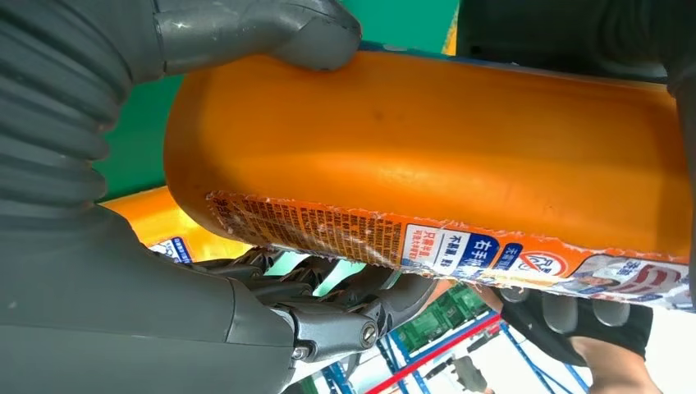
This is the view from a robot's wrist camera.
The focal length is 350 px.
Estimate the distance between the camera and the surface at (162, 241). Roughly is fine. Seen from the camera, the surface at (162, 241) lies at a depth of 29 centimetres.
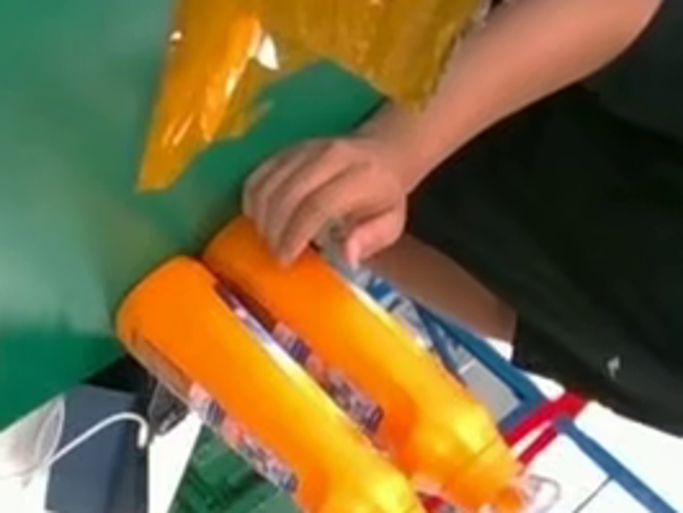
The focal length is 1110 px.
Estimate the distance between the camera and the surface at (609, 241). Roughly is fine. Seen from the camera, the surface at (609, 241) lies at a depth of 88 centimetres.
